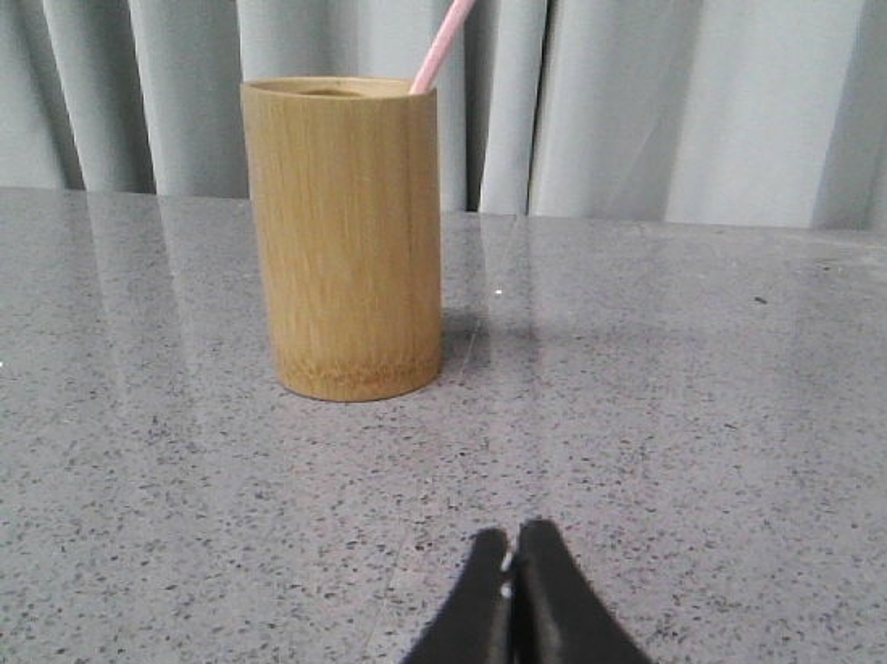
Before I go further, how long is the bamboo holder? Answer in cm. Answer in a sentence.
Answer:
In real life, the bamboo holder is about 14.6 centimeters long.
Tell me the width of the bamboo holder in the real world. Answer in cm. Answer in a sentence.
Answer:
Width-wise, the bamboo holder comes in at 7.6 centimeters.
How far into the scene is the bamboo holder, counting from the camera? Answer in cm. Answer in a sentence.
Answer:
From the viewpoint of this photo, the bamboo holder is 31.7 centimeters away.
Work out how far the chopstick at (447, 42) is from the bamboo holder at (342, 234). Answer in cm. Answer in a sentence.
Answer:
The bamboo holder lies at a distance from the chopstick of about 8.8 centimeters.
